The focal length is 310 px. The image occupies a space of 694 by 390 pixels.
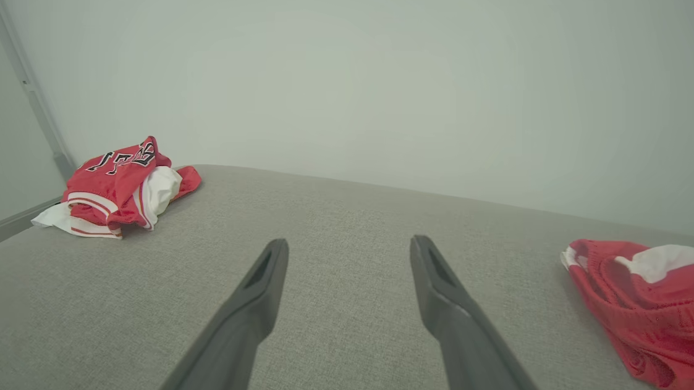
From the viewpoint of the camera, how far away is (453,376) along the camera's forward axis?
0.226 feet

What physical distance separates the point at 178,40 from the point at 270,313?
0.93 m

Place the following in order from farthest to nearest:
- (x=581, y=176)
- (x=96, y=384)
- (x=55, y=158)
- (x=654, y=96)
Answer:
1. (x=55, y=158)
2. (x=581, y=176)
3. (x=654, y=96)
4. (x=96, y=384)

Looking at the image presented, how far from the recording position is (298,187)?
514 millimetres

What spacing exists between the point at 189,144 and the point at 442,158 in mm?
741

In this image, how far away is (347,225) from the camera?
38.9 cm

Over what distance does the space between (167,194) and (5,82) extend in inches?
47.27

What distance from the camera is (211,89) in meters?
0.82

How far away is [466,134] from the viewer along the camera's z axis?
62.3 centimetres

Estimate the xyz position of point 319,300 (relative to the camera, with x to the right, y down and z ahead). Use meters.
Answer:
(-0.026, 0.098, 0.275)

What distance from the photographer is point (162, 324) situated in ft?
0.85

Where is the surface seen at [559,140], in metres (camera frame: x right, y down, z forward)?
(0.388, -0.100, 0.563)

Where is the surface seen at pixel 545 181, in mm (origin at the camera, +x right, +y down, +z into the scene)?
(387, -27, 598)

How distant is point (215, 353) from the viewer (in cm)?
6.3

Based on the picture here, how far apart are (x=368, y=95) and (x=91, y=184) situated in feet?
1.69

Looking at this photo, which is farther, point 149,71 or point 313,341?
point 149,71

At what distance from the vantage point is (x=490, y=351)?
0.205 feet

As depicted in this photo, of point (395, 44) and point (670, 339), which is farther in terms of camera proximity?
point (395, 44)

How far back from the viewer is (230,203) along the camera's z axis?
0.45 metres

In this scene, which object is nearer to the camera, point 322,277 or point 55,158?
point 322,277

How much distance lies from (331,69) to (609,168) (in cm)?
57.0

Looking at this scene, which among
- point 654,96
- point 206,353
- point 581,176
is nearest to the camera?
point 206,353

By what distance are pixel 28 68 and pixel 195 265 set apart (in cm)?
137.4
